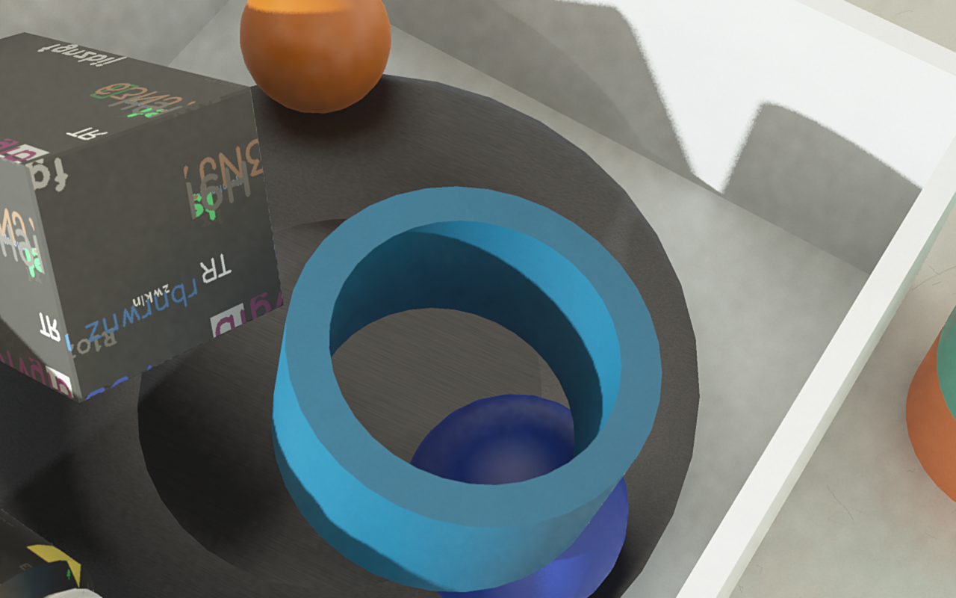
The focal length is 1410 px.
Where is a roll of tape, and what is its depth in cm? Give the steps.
Location: (502, 284)
Opposite edges: (335, 548), (571, 222)
Size in pixels = √((571 − 335)² + (548 − 222)²) = 402 px
Actual size ≈ 10.8 cm
Depth = focal length × actual size / size in pixels = 1410 × 10.8 / 402 = 37.9 cm
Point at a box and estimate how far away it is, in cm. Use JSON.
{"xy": [124, 214], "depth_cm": 36.4}
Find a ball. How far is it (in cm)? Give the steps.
Location: (315, 50)
Opposite edges: (243, 56), (388, 56)
Size in pixels = 388 − 243 = 145 px
Actual size ≈ 5.1 cm
Depth = focal length × actual size / size in pixels = 1410 × 5.1 / 145 = 49.6 cm
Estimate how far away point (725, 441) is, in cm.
48.7
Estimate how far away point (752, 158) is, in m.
0.504
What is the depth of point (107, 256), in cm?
36.4
